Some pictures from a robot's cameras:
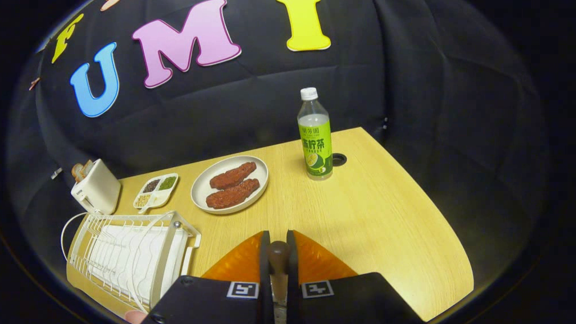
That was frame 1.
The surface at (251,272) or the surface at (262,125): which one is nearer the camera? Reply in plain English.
That would be the surface at (251,272).
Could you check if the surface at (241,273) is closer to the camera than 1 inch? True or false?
false
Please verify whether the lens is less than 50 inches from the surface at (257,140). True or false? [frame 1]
true
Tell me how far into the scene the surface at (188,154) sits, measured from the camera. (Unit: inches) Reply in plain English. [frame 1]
Close to 25 inches.
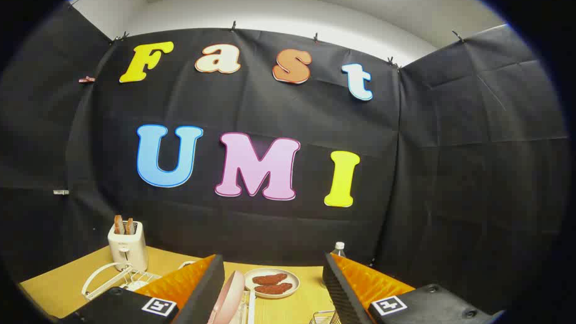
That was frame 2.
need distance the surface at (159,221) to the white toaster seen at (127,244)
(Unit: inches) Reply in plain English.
Around 12 inches.
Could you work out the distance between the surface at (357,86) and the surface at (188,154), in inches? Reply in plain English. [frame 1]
Looks like 28 inches.
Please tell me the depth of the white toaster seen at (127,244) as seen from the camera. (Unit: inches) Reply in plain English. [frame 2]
Close to 17 inches.
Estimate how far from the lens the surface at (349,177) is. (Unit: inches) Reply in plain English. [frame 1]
15 inches or so.
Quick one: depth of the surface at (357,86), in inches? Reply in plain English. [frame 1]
Roughly 24 inches from the viewpoint.
